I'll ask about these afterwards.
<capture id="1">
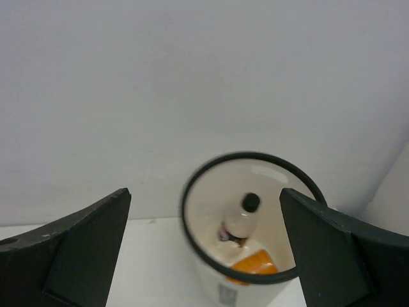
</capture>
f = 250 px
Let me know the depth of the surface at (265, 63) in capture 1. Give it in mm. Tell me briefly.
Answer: The depth is 351 millimeters.
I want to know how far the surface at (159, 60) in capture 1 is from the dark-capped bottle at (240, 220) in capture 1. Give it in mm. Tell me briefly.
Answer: 286 millimeters
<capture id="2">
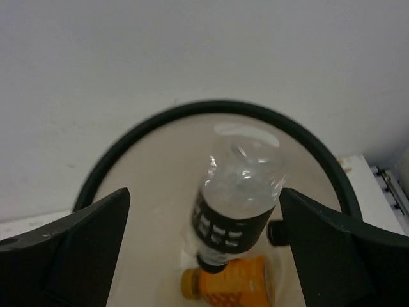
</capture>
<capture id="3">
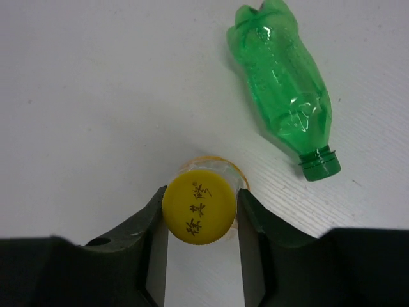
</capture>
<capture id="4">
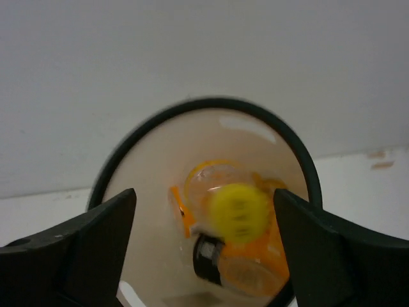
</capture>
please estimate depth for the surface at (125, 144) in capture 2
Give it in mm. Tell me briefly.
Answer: I'd estimate 214 millimeters.
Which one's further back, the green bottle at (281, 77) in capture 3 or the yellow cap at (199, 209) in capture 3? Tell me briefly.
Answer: The green bottle is further.
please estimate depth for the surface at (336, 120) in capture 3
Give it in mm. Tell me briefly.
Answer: About 243 millimeters.
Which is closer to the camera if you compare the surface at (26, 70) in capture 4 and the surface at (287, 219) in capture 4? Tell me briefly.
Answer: The surface at (287, 219) in capture 4, I think.
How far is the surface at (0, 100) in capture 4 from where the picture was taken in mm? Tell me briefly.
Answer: 315 millimeters or so.
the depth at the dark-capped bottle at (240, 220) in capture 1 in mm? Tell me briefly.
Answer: Somewhere near 431 millimeters.
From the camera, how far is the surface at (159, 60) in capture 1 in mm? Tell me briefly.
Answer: Estimated at 336 millimeters.
